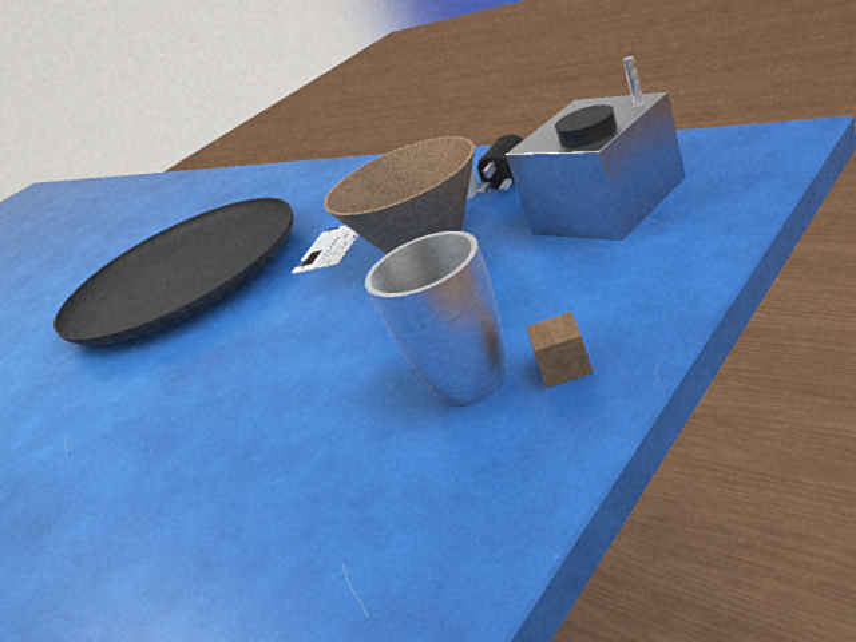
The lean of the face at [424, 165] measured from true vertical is 27 degrees.
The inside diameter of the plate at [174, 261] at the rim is 0.27 metres.
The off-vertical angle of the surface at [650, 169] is 0 degrees.
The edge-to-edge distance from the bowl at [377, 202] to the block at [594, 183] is 0.03 metres.
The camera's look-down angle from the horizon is 29 degrees.
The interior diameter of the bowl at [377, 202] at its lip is 0.13 metres.
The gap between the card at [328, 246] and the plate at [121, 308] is 0.03 metres.
